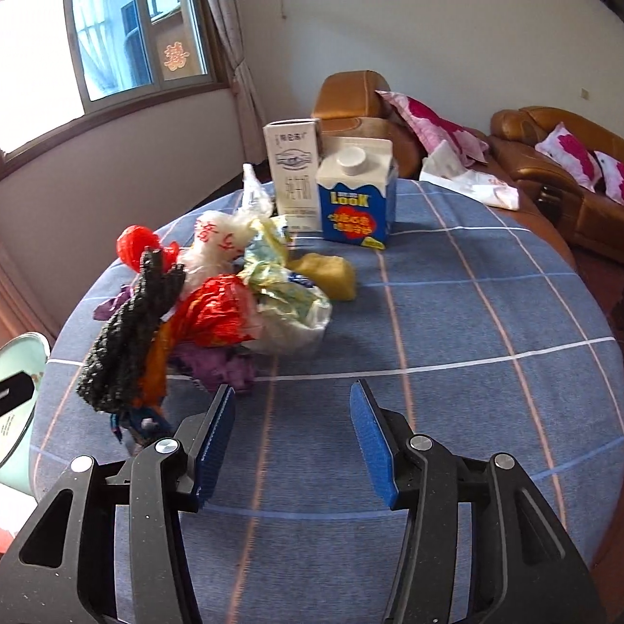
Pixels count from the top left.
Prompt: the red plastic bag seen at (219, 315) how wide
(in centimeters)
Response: 4.3 centimeters.

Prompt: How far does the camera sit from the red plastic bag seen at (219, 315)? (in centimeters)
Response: 16.6 centimeters.

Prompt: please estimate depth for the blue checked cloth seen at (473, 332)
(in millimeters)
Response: 198 millimeters.

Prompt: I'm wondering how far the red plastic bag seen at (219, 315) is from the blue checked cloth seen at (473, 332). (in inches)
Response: 7.3 inches.

